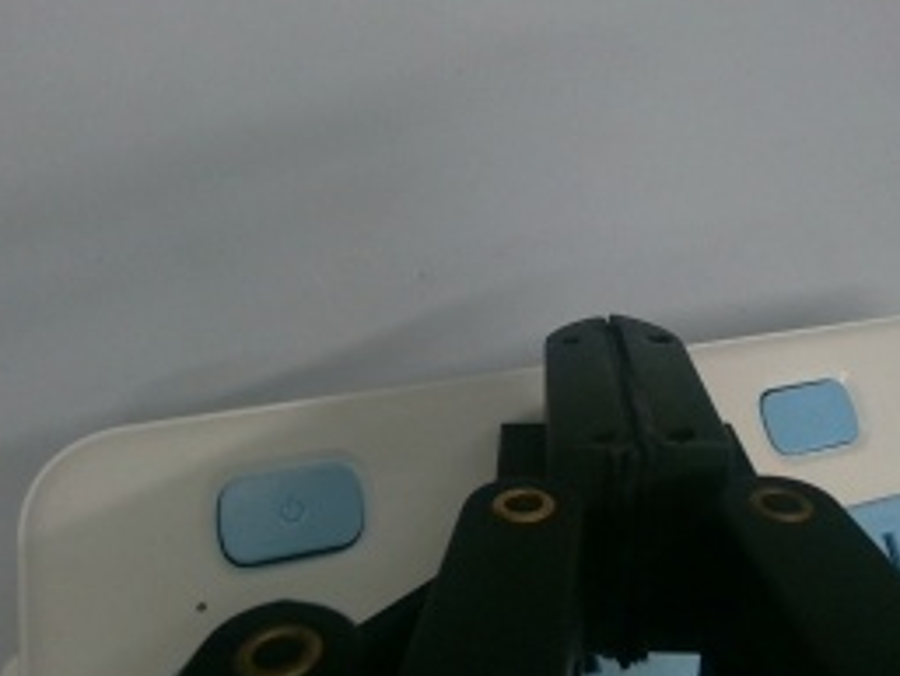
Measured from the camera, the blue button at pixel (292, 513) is 10 cm away.
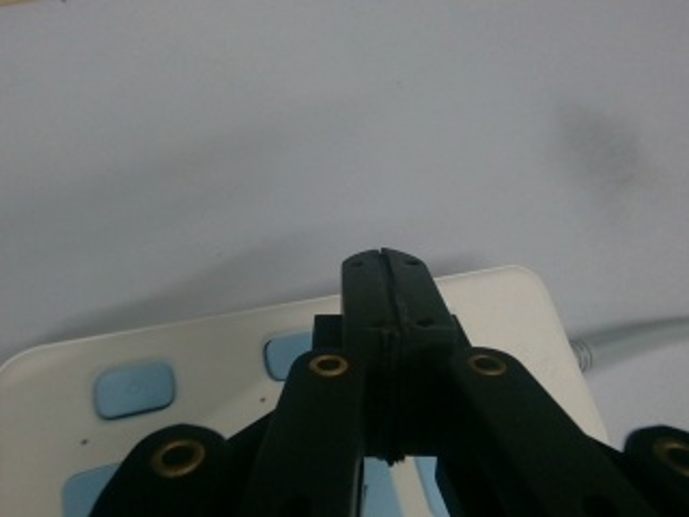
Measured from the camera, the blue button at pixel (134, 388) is 11 cm away.
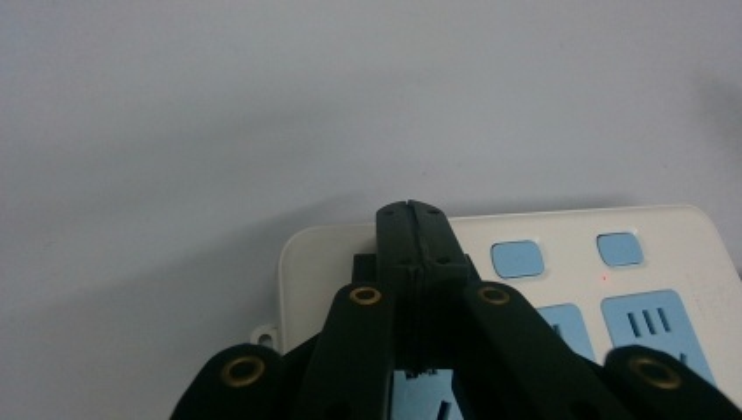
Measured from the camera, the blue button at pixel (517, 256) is 12 cm away.
